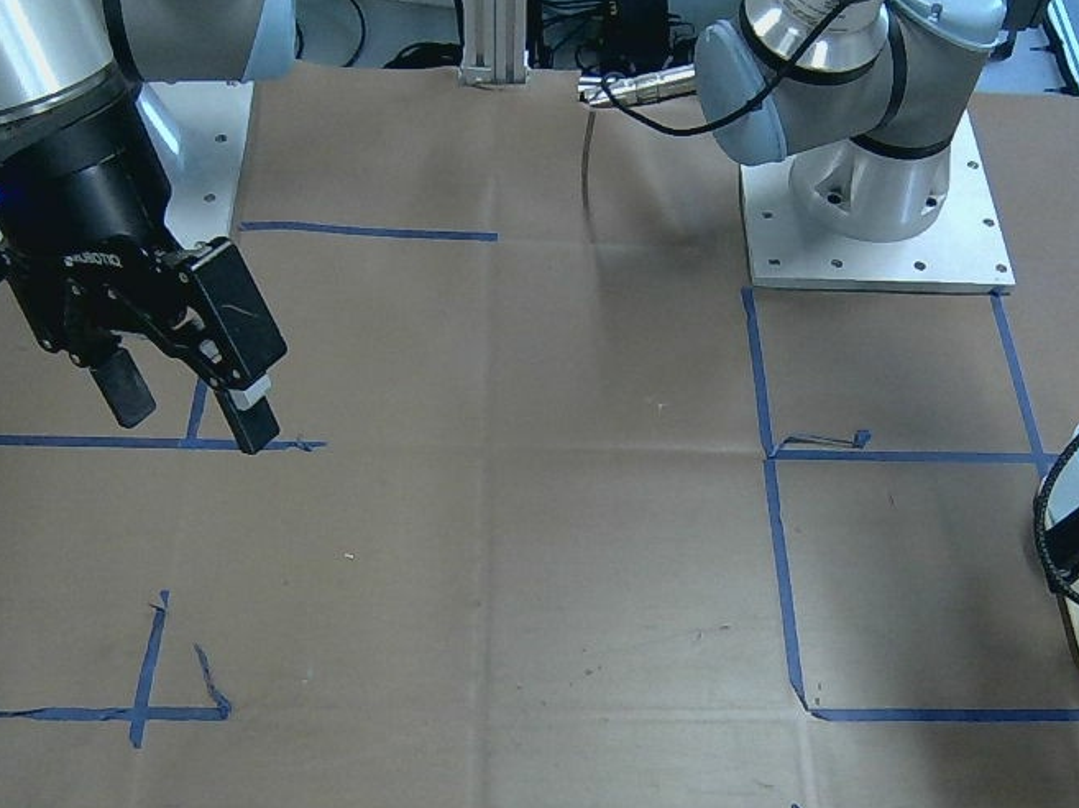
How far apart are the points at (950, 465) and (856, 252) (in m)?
0.24
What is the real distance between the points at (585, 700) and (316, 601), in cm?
22.5
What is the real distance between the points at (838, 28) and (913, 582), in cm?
42.9
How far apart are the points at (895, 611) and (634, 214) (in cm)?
46.3
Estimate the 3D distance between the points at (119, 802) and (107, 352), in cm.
36.8
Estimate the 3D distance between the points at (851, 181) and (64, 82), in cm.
78.4
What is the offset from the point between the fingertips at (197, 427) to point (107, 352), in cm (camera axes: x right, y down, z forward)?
-4.6, -3.8, -0.2
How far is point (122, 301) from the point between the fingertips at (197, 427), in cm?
9.1
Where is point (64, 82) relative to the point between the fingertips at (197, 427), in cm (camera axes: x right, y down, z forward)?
-0.9, -12.3, -13.2
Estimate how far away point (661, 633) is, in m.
0.90
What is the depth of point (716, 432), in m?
0.99
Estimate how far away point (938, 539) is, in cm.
95.1
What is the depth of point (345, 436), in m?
0.98
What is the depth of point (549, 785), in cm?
82.9
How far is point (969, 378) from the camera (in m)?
1.04
